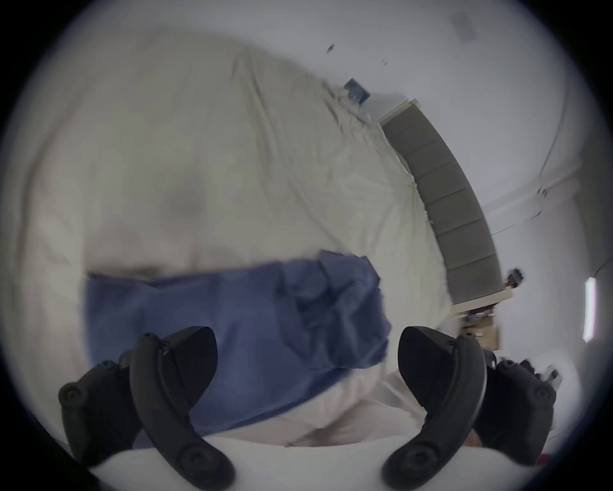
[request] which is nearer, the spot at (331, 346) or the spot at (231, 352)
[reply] spot at (231, 352)
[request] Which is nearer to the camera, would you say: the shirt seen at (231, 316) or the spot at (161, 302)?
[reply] spot at (161, 302)
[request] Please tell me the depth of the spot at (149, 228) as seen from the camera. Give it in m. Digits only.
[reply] 0.140
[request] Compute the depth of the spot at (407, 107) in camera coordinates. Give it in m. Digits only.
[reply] 0.805
